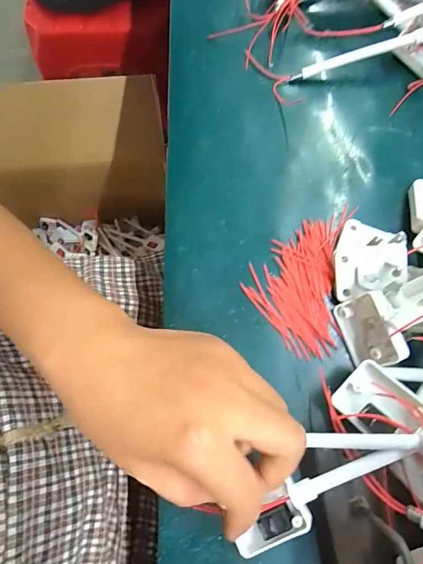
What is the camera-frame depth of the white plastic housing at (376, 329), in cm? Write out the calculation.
Edge pixels: (363, 295), (391, 365)
Actual span across the view ≈ 5.1 cm
Span in the image = sqrt((391 - 363)^2 + (365 - 295)^2) = 75 px
Focal length ≈ 370 px
Distance = focal length * actual span / span in the image = 370 * 5.1 / 75 = 25.2 cm
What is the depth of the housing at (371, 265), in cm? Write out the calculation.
Edge pixels: (351, 218), (351, 299)
Actual span across the view ≈ 5.8 cm
Span in the image = 299 - 218 = 81 px
Distance = focal length * actual span / span in the image = 370 * 5.8 / 81 = 26.5 cm
